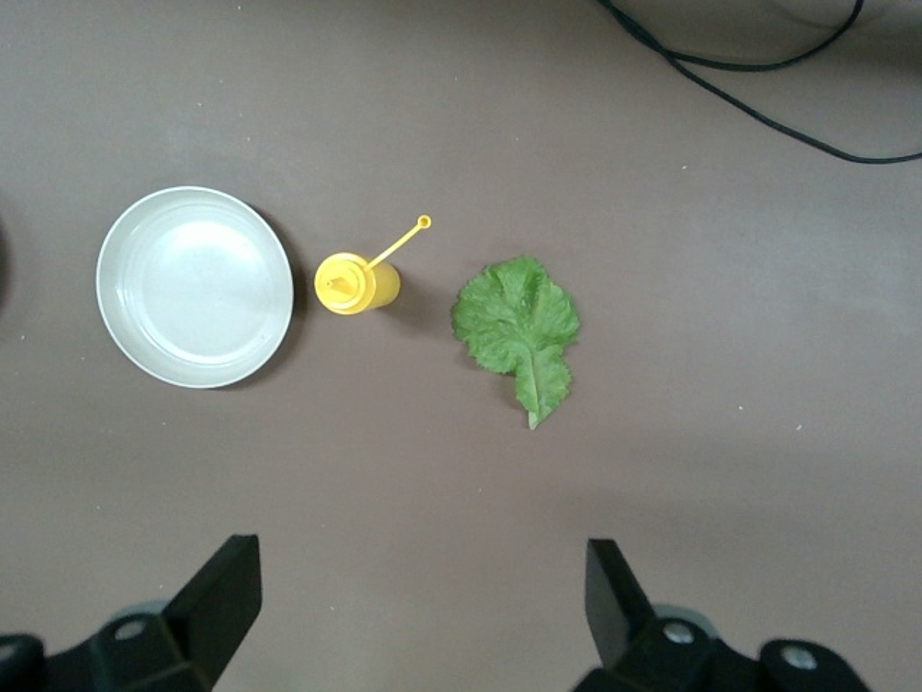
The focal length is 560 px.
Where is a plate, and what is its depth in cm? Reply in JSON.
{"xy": [193, 273], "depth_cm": 56.5}
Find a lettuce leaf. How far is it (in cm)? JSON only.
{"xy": [516, 320], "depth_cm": 54.7}
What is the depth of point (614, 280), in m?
0.56
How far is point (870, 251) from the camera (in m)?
0.55
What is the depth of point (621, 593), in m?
0.12
